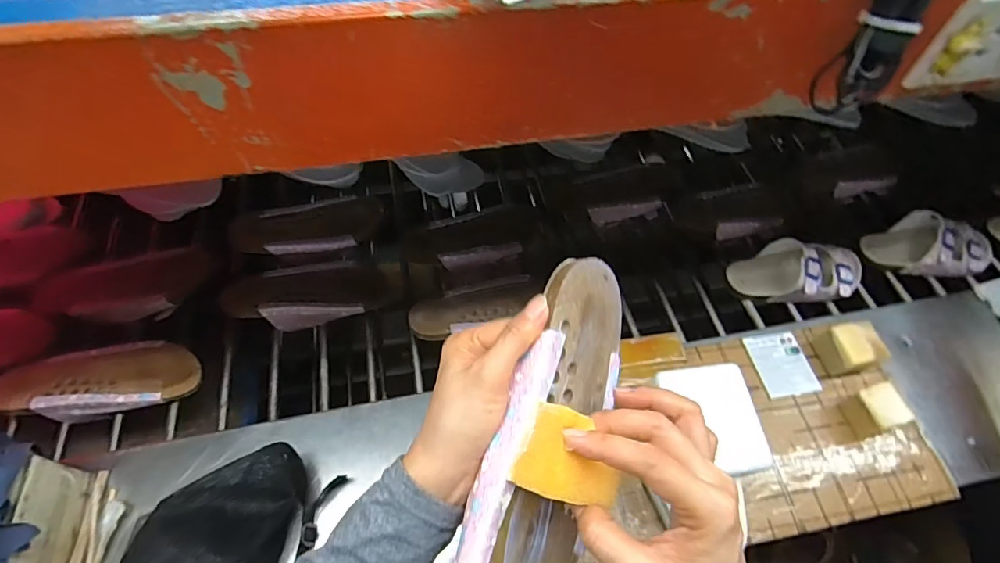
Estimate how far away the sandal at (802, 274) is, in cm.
76.7
